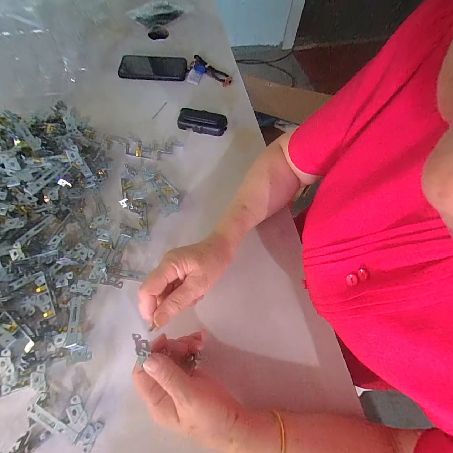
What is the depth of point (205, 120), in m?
0.49
